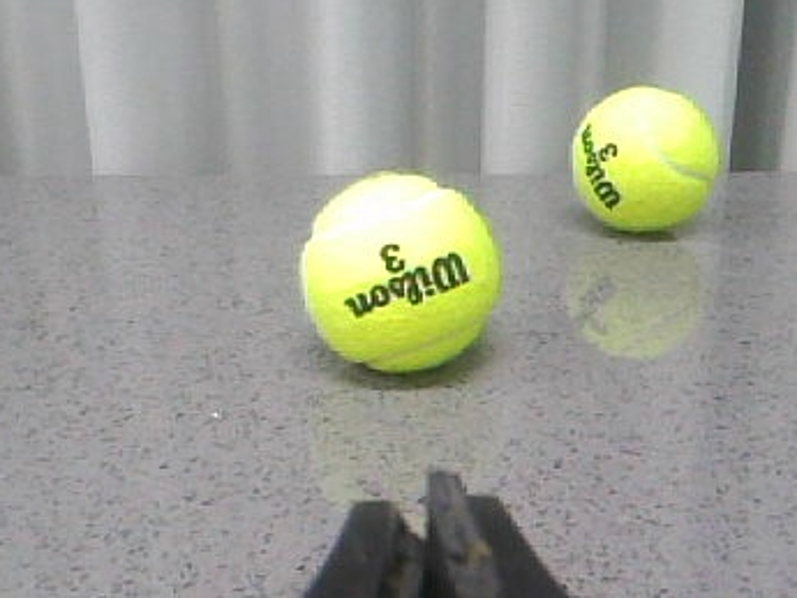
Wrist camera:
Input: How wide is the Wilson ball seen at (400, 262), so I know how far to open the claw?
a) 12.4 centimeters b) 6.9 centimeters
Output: b
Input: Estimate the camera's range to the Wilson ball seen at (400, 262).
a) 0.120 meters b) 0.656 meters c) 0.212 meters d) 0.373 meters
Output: d
